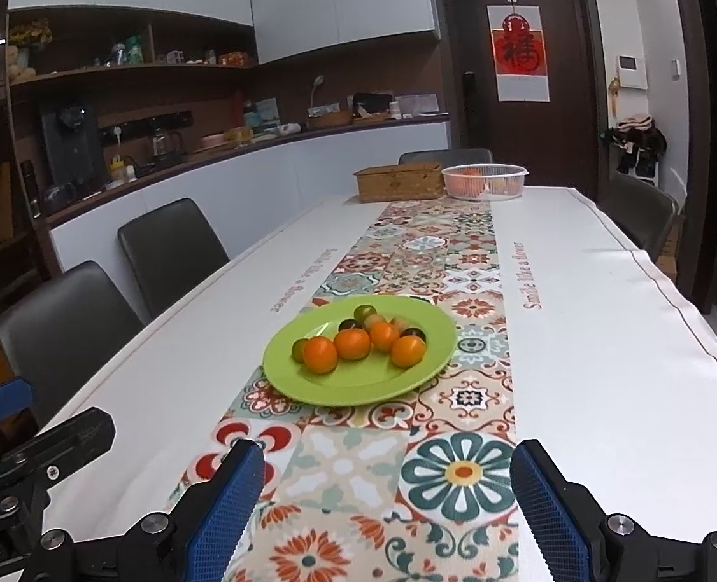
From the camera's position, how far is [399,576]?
203 millimetres

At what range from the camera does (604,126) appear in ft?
6.210

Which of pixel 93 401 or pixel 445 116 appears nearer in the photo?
pixel 93 401

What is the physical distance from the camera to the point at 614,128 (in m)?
1.788

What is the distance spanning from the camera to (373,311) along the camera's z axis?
493 mm

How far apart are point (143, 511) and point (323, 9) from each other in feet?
7.646

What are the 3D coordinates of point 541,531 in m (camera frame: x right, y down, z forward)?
(0.047, 0.062, 0.080)

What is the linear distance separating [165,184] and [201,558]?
1.465m

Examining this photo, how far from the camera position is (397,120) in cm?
202.1

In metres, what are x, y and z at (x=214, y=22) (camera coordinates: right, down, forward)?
(-0.780, -1.447, 1.629)

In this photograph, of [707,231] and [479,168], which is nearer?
[479,168]

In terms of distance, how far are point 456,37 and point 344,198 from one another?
1629 mm

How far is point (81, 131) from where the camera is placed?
1203 millimetres

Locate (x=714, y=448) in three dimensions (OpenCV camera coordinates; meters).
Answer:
(0.313, 0.129, 0.217)

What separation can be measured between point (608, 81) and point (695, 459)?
7.906 ft

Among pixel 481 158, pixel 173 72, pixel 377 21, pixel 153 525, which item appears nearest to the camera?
pixel 153 525

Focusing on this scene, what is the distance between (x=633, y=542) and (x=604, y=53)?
8.583 ft

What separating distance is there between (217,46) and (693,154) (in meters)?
2.671

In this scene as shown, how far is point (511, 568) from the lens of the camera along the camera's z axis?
0.191 m

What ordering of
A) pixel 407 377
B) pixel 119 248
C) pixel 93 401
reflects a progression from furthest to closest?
pixel 119 248 → pixel 93 401 → pixel 407 377

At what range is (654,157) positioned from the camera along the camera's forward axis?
1611 millimetres

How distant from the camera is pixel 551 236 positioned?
738 millimetres

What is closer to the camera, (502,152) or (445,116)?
(445,116)
